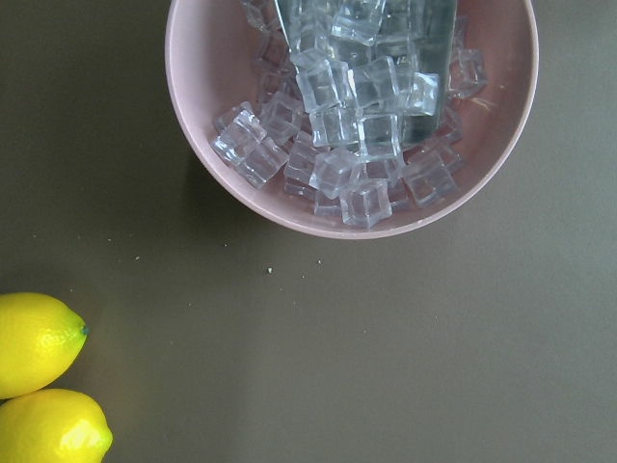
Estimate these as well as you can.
Query: Range to pixel [321, 447]? In millimeters, please.
Result: Roughly 335 millimeters.
Query: distance camera pixel [218, 260]
In millimeters, please.
Result: Roughly 334 millimeters.
Query: Depth reading at pixel [388, 335]? In millimeters, please.
Result: Roughly 337 millimeters.
Query: Tell me how far into the scene pixel [432, 358] sits, measured from the camera. In millimeters, please.
Result: Roughly 337 millimeters.
Query: For this image, determine the depth of pixel [116, 189]. In millimeters, please.
Result: Roughly 334 millimeters.
Query: what is distance of pixel [584, 169] to the camera
In millimeters, please.
Result: Roughly 339 millimeters.
